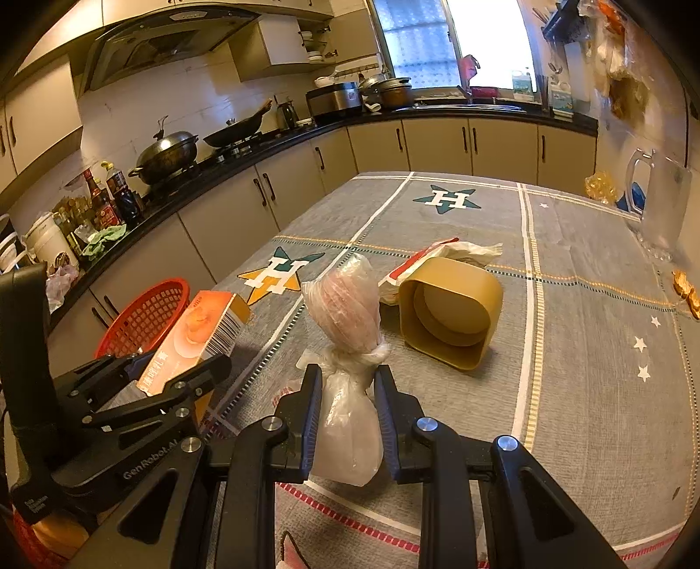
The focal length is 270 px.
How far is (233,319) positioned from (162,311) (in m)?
0.321

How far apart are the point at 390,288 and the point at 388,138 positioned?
1.452 meters

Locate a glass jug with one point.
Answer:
[660, 205]

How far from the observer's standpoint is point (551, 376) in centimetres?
14.3

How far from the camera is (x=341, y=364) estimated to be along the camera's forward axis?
111 mm

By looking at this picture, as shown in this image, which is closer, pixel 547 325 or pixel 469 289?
pixel 469 289

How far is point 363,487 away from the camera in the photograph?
0.420ft

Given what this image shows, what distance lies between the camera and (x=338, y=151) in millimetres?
1372

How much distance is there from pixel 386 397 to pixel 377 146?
63.13 inches

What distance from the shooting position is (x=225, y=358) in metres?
0.163

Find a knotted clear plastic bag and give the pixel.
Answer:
[344,306]

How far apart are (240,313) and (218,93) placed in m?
1.697

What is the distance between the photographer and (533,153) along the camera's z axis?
3.038 feet

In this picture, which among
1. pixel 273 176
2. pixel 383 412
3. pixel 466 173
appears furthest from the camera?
pixel 466 173

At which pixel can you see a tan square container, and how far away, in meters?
[451,310], 0.172 meters

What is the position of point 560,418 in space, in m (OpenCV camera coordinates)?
(0.141, 0.076, 0.120)

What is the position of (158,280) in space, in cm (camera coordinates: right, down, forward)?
(-61.7, -7.2, 72.9)

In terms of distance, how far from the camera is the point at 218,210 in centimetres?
87.1

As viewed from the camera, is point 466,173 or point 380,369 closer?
point 380,369

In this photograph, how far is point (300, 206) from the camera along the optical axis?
123.9cm
